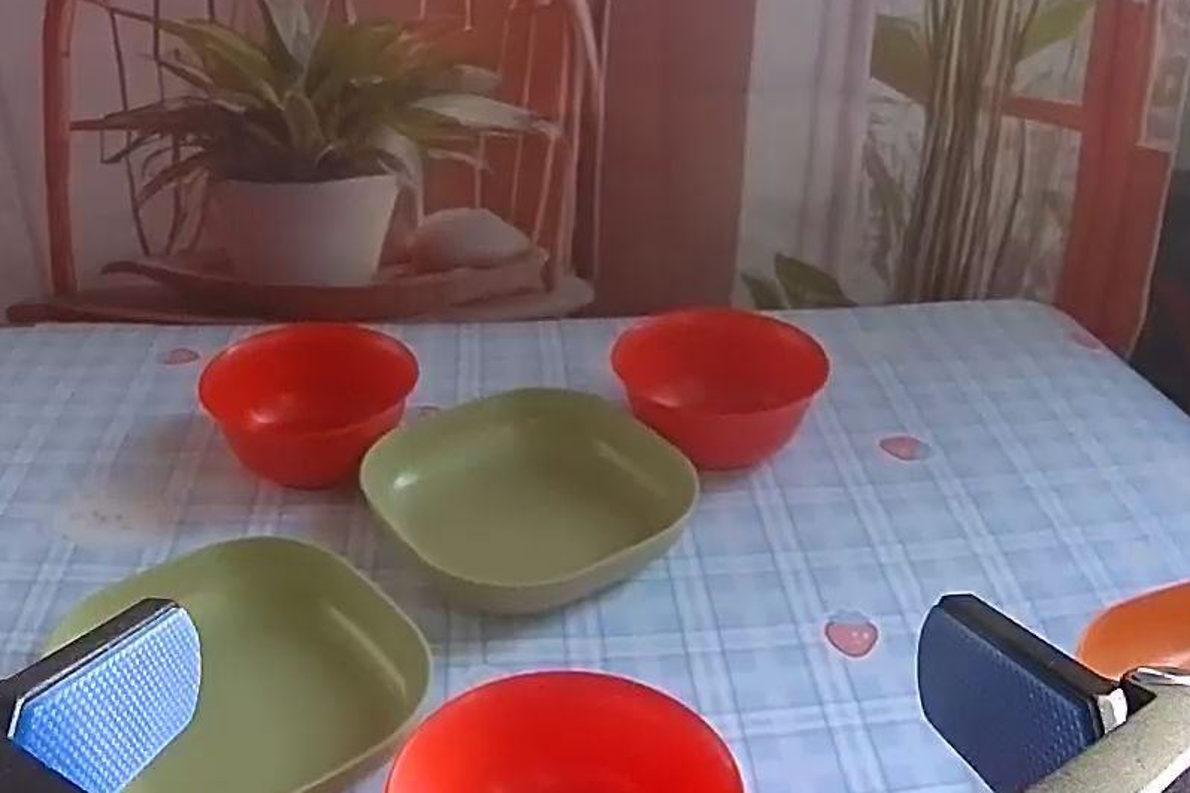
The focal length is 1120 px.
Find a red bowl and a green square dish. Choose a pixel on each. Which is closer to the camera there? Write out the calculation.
Red bowl: pixel (572, 792), depth ~ 39.3 cm
Green square dish: pixel (530, 502), depth ~ 56.6 cm
Comparison: 39.3 < 56.6
Answer: red bowl
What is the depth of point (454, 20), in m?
0.766
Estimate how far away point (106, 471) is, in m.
0.591
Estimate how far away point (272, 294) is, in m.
0.851
